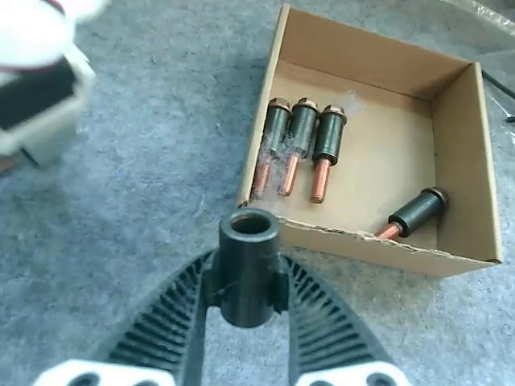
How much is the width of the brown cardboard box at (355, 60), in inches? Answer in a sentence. The brown cardboard box at (355, 60) has a width of 6.1 in.
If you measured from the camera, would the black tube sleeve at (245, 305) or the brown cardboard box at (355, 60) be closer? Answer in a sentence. Weighing the black tube sleeve at (245, 305) against the brown cardboard box at (355, 60) for camera distance, the nearer is the black tube sleeve.
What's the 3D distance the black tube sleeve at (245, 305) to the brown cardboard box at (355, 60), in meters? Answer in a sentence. The straight-line distance between the black tube sleeve at (245, 305) and the brown cardboard box at (355, 60) is 0.231 m.
